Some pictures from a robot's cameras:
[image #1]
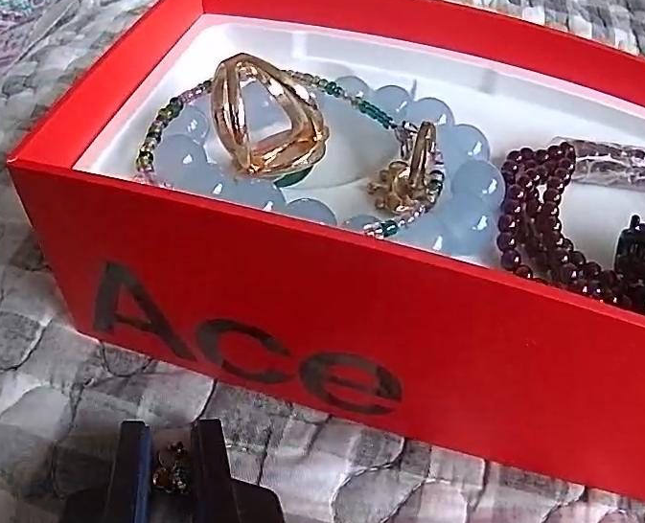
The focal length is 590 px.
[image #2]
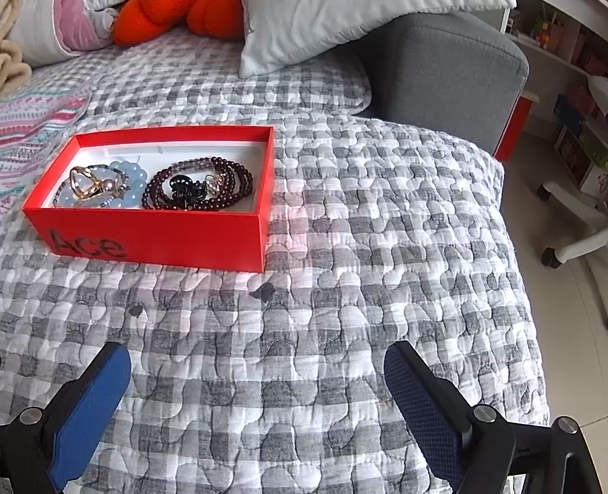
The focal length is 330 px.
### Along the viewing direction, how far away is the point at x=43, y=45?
54.1 centimetres

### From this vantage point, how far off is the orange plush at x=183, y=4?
54.9 centimetres

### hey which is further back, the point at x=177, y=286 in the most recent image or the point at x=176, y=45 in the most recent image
the point at x=176, y=45 in the most recent image

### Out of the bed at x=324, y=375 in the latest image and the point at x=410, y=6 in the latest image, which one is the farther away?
the point at x=410, y=6 in the latest image

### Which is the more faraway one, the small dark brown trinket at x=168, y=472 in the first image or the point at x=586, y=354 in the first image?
the small dark brown trinket at x=168, y=472 in the first image

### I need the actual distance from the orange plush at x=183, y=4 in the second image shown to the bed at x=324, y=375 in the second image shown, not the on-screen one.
75.4 centimetres

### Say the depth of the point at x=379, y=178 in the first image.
12.5 centimetres

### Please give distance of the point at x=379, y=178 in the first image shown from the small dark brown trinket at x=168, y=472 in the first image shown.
7.6 centimetres

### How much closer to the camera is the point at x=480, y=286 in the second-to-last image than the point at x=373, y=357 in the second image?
10.7 centimetres

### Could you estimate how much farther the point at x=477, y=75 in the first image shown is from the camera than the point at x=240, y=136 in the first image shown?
2.8 centimetres

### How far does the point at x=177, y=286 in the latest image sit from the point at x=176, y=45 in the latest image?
61.8 centimetres

